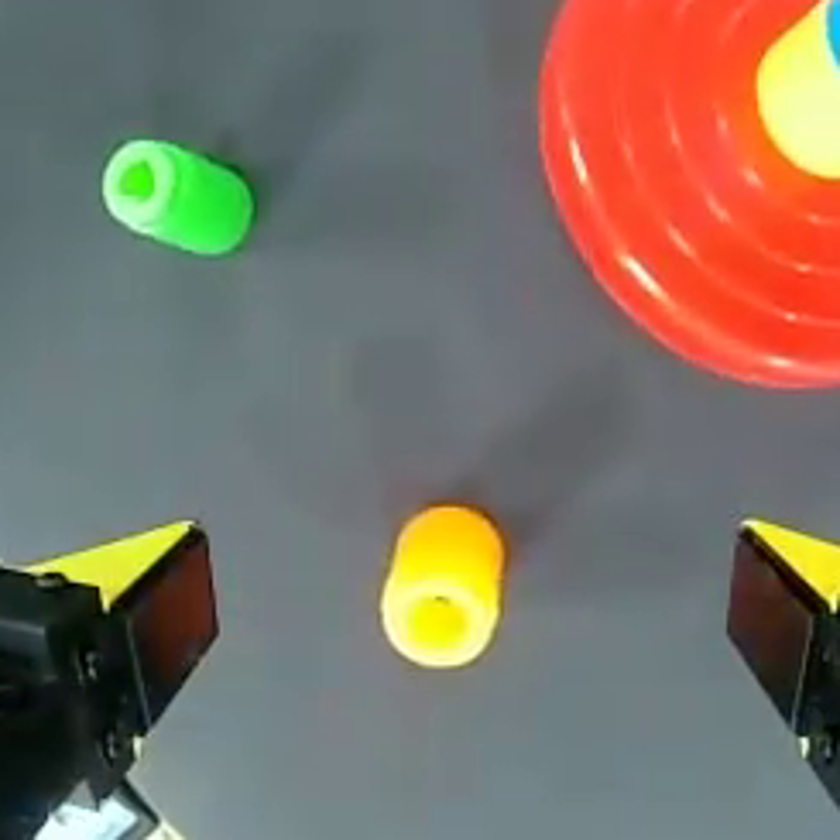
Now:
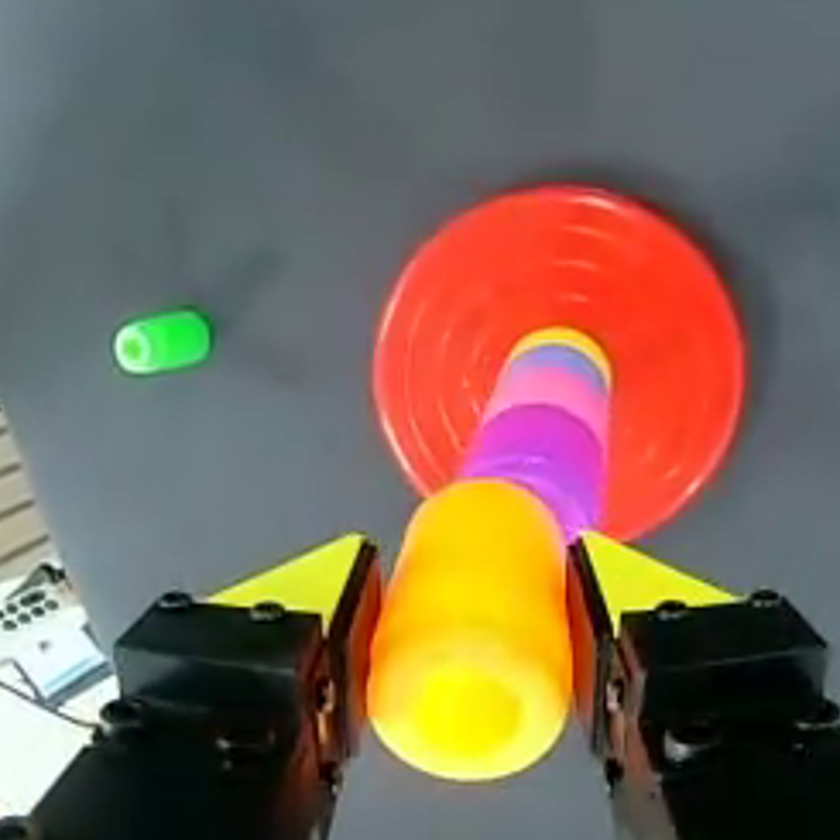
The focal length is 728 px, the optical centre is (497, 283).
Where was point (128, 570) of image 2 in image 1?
hidden
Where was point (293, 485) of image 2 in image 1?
[426, 402]
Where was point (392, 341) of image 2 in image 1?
[572, 79]
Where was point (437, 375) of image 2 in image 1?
[658, 111]
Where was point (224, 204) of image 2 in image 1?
out of view
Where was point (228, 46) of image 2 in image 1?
out of view
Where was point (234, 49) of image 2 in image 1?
out of view
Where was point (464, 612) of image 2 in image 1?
moved
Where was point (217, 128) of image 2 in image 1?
out of view
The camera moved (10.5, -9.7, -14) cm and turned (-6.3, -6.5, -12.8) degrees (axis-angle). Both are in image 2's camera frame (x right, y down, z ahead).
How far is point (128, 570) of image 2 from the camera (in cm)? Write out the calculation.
Match in image 1: hidden, so can't triangulate
Depth ≈ 37.8 cm
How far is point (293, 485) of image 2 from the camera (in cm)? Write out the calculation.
Match in image 1: (426, 402)
Lens distortion: too large to triangulate
Depth ≈ 35.9 cm
